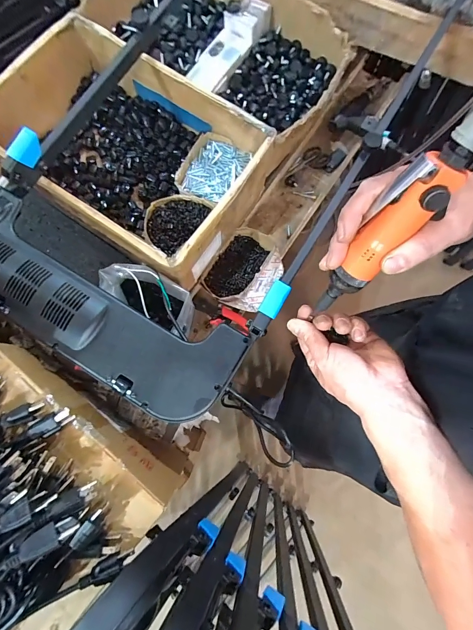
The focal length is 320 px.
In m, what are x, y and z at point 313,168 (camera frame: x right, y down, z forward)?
(0.200, -0.385, 0.852)

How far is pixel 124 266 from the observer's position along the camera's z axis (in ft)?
1.88

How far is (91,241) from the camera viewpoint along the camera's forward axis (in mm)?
759

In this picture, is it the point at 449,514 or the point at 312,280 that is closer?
the point at 449,514

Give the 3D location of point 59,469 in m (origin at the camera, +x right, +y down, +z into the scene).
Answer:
(-0.235, 0.204, 0.411)

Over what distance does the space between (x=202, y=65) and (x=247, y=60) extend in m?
0.11

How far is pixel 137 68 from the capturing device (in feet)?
2.27

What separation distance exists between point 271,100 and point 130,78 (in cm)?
34.4

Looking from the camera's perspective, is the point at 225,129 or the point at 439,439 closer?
the point at 439,439

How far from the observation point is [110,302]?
0.48 metres

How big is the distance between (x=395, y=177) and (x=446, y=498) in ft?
0.96

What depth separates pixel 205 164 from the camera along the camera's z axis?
72.7 centimetres

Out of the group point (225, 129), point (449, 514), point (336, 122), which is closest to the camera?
point (449, 514)

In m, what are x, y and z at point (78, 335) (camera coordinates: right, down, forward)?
(-0.235, 0.030, 0.460)

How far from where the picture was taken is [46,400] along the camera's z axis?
422 mm

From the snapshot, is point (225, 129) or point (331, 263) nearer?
point (331, 263)

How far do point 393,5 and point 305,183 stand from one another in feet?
1.28

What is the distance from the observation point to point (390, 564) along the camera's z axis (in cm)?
128.2

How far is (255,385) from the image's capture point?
1.36 meters

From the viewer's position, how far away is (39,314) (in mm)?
464

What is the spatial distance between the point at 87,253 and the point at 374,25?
2.834ft

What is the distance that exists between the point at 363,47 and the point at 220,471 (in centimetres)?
146.2

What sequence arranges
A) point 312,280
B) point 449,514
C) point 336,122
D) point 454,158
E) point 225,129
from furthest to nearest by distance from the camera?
point 312,280 → point 336,122 → point 225,129 → point 449,514 → point 454,158
